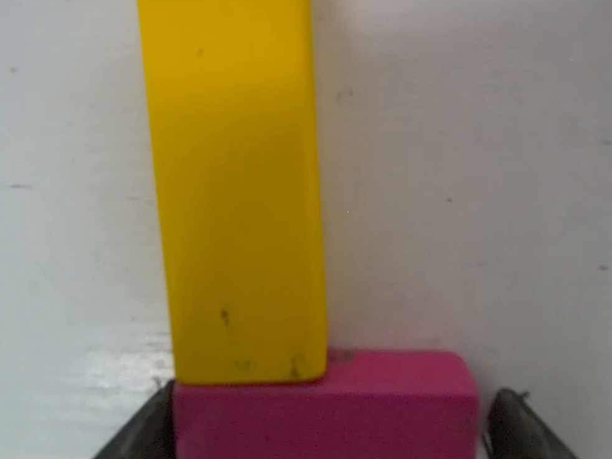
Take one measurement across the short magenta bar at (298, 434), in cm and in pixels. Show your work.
Physical size ≈ 6.1 cm
Edges: (175, 432), (478, 438)
Size in the image = √((478 − 175)² + (438 − 432)²) = 303 px
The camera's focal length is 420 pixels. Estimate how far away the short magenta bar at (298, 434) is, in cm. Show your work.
Depth = focal length × physical size ÷ size in the image = 420 × 6.1 ÷ 303 = 8.5 cm
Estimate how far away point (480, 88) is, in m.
0.090
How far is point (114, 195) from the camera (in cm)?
9.3
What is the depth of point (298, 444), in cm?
8.5
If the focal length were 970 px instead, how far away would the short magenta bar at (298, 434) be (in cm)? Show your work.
Depth = focal length × physical size ÷ size in the image = 970 × 6.1 ÷ 303 = 19.5 cm
